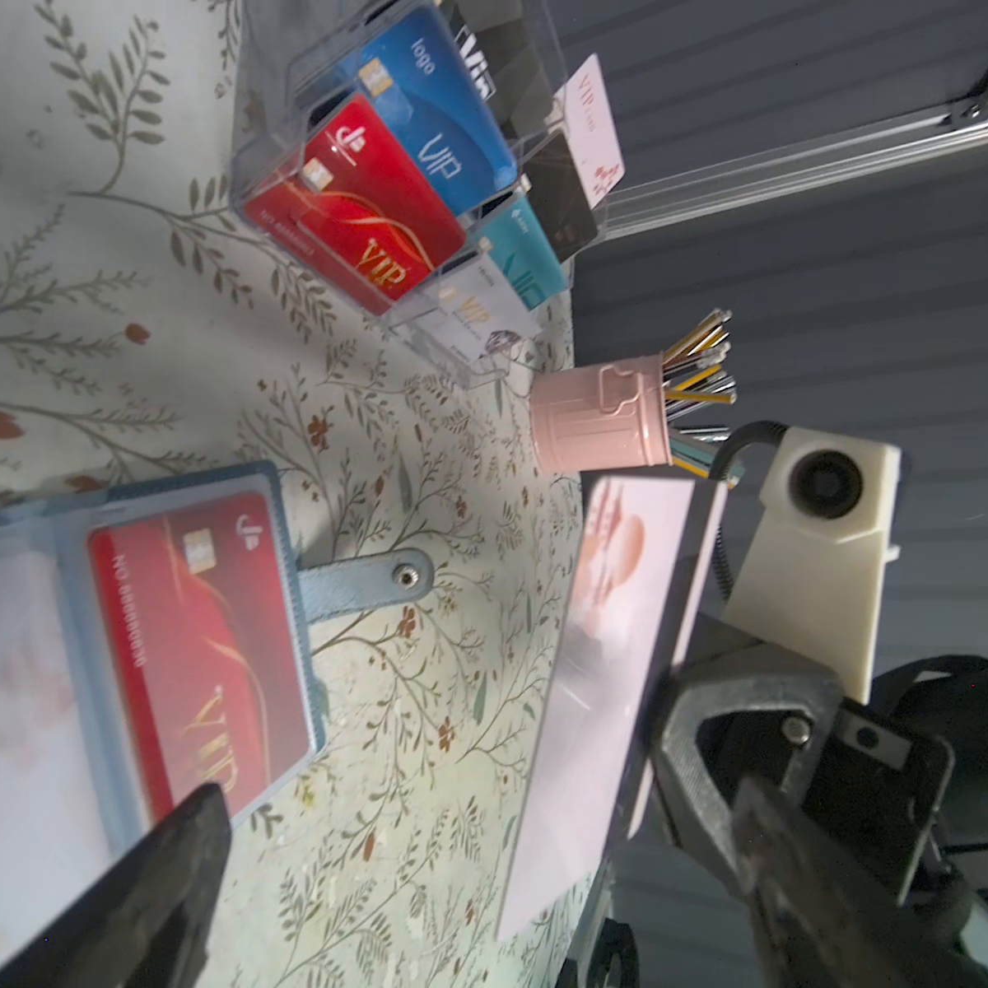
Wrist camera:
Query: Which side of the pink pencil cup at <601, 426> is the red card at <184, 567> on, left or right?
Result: left
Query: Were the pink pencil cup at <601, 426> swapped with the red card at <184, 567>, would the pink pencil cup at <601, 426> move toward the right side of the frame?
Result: no
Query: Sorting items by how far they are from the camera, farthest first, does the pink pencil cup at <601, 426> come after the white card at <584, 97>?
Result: no
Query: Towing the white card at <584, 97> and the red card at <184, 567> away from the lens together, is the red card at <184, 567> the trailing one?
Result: yes
